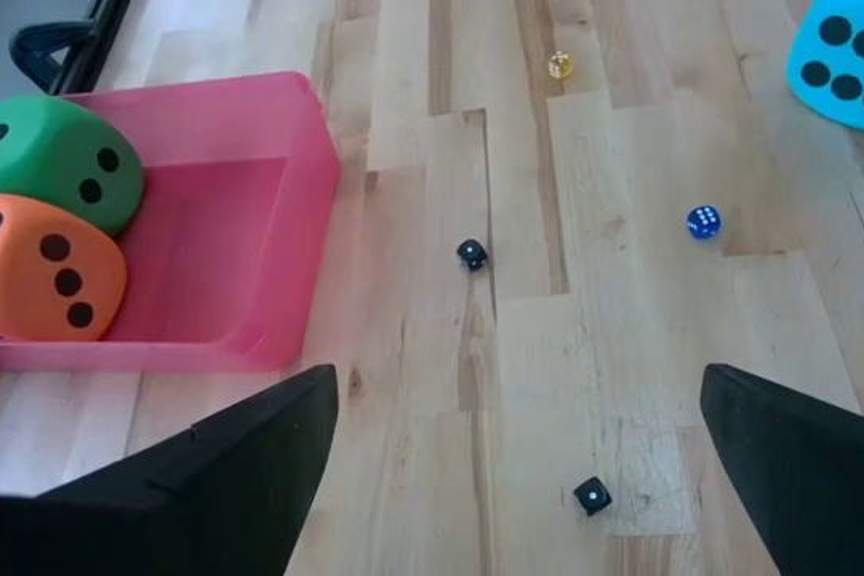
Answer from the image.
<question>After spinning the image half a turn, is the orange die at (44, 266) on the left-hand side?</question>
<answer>no</answer>
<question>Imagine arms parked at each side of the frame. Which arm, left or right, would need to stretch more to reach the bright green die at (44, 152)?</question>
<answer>right</answer>
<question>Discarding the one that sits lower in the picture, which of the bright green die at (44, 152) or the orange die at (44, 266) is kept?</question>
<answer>the bright green die</answer>
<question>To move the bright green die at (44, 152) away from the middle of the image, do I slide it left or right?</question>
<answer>left</answer>
